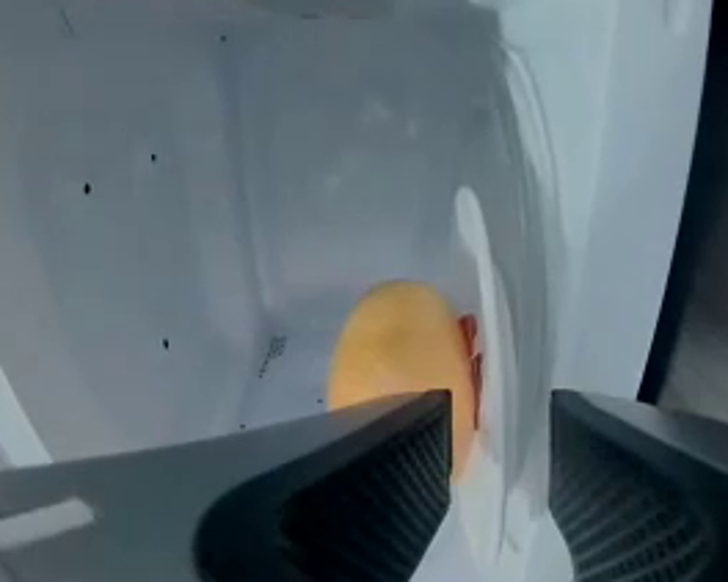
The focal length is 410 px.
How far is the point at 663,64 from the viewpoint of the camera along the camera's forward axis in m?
0.069

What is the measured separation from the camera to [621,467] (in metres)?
0.068

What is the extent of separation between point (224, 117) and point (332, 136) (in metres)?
0.082

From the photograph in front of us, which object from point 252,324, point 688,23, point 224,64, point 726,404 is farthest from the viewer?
point 252,324

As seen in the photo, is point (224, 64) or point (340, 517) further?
point (224, 64)

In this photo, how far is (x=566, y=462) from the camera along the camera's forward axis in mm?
92

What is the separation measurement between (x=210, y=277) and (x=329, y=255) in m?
0.100

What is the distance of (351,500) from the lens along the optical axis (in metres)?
0.081

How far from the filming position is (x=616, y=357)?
0.119m

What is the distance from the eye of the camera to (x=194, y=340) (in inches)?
12.22

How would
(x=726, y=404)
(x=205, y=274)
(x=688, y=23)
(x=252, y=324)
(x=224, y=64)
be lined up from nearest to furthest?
(x=688, y=23)
(x=726, y=404)
(x=224, y=64)
(x=205, y=274)
(x=252, y=324)

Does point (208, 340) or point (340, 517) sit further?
point (208, 340)

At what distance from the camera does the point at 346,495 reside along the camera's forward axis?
0.259 feet

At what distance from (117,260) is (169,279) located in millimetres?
48

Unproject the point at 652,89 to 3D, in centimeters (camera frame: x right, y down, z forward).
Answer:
(6.6, -4.6, 7.3)

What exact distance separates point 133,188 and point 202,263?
3.32 inches

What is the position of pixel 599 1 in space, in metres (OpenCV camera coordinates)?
(0.051, -0.067, 0.069)

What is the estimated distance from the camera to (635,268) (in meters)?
0.100

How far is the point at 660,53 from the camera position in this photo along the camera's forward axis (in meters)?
0.068

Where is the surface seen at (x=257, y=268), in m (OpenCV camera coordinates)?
(-0.094, -0.018, 0.385)

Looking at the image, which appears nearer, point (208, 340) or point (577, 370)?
point (577, 370)

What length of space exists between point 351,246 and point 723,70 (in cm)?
31.1

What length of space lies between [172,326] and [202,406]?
0.067m
